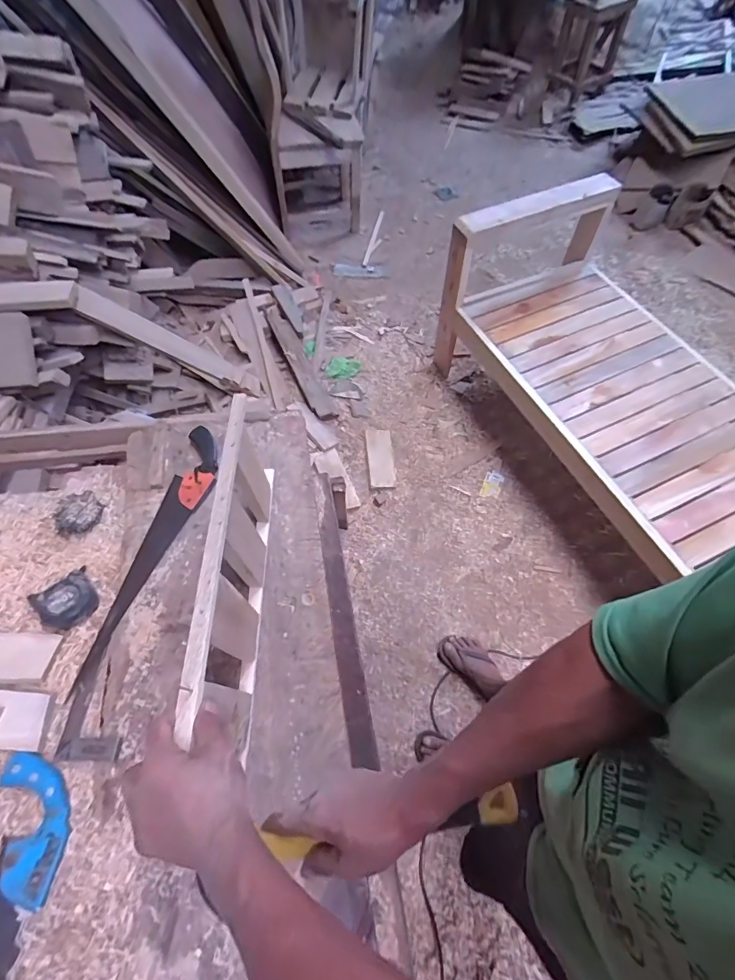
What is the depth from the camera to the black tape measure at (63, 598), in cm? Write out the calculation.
Edge pixels: (38, 618), (94, 587)
True size parallel to the image plane ≈ 10.7 cm
Apparent size = √((94 − 38)² + (618 − 587)²) = 64 px
Focal length ≈ 430 px
Depth = focal length × true size / apparent size = 430 × 10.7 / 64 = 71.9 cm
